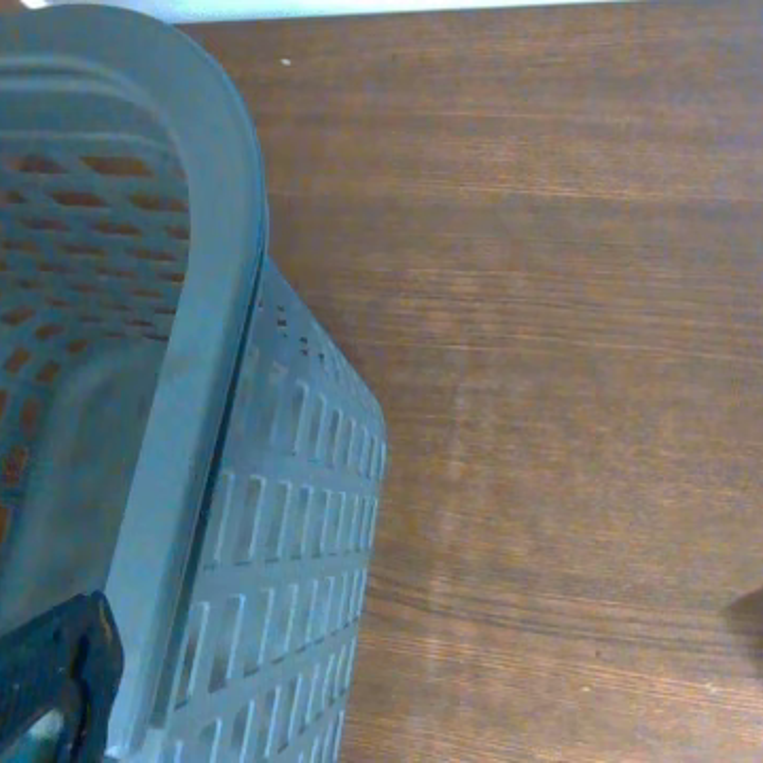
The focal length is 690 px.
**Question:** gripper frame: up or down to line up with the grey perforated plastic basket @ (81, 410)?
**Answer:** down

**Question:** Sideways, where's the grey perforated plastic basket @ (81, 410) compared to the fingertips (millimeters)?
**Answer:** 253 millimeters left

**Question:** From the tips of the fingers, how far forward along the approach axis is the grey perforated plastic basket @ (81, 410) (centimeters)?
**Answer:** 32.8 centimeters

